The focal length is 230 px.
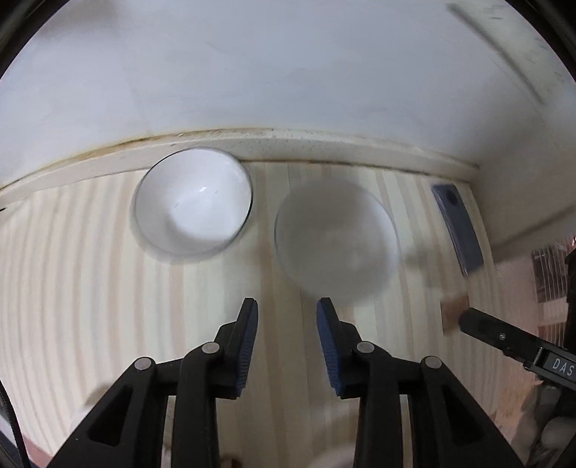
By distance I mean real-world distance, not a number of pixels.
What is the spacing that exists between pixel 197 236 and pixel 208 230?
14 mm

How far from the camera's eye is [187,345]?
19.8 centimetres

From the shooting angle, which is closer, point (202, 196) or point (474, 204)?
point (202, 196)

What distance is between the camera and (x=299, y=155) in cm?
29.5

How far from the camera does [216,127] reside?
0.824 ft

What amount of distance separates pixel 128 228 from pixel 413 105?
0.389 meters

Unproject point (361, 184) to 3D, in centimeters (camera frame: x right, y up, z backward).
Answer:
(10.3, 6.9, -30.1)

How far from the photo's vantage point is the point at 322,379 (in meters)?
0.208

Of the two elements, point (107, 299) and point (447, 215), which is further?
point (447, 215)

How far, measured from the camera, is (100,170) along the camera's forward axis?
23.8cm

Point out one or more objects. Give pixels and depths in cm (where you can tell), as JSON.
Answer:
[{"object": "plain white bowl", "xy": [193, 206], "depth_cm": 25.1}, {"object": "striped table", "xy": [78, 289]}]

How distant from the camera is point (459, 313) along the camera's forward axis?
0.262 metres

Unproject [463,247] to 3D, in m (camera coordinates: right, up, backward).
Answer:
(0.297, -0.019, -0.300)

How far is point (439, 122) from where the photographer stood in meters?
0.251

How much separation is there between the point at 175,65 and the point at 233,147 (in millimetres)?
132

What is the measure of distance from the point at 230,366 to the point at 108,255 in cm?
24.4

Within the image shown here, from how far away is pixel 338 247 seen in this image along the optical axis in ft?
0.862

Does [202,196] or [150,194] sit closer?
[150,194]
